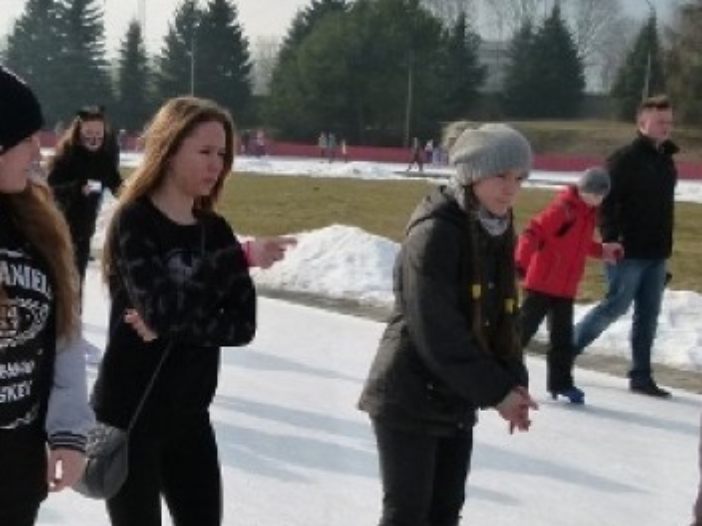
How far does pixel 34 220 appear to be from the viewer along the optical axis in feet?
8.25

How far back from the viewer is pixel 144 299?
2.97 metres

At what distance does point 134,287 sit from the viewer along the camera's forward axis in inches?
117

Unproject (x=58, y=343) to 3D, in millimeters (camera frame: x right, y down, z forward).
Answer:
(-637, 173, 2603)

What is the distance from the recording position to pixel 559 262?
7.53 metres

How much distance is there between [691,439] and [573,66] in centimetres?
7090

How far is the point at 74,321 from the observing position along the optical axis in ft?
8.57

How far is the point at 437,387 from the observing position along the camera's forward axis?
3.33 meters

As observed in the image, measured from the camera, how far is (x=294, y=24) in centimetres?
7289

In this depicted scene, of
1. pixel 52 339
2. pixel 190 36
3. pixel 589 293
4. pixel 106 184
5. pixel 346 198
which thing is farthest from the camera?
pixel 190 36

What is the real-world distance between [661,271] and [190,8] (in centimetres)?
6025

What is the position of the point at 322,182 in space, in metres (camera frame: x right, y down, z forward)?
(-0.93, -2.46, 37.95)

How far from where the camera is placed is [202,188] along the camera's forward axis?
313 centimetres

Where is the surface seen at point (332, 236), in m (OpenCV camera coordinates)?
(-0.20, -0.27, 12.59)

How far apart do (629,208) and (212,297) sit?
198 inches

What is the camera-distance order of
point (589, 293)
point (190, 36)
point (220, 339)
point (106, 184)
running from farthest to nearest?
1. point (190, 36)
2. point (589, 293)
3. point (106, 184)
4. point (220, 339)

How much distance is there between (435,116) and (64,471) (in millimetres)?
65154

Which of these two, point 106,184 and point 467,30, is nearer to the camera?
point 106,184

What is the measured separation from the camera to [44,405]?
2575mm

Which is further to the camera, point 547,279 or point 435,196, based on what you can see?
point 547,279

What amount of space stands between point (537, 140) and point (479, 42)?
12.7 meters

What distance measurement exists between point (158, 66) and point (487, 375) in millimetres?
67412

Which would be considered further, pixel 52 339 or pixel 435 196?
pixel 435 196
